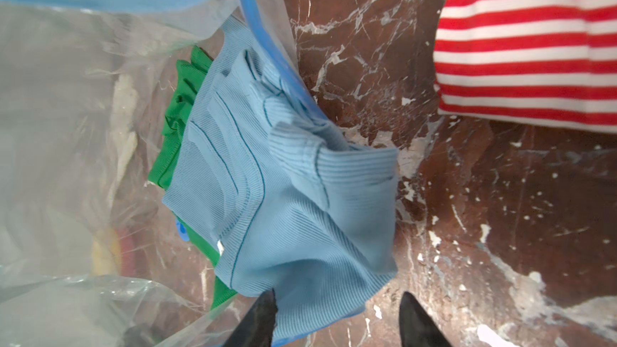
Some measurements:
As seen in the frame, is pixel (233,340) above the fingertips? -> No.
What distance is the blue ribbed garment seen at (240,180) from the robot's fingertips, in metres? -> 0.159 m.
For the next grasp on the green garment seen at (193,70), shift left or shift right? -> Left.
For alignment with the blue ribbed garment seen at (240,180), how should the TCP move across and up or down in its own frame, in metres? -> Left 0.088 m and down 0.024 m.
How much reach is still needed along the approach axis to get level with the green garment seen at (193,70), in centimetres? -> 25.6 cm.
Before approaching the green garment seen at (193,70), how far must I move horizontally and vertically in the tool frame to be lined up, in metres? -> Left 0.180 m and up 0.052 m.
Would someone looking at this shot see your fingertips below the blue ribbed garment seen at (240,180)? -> Yes.
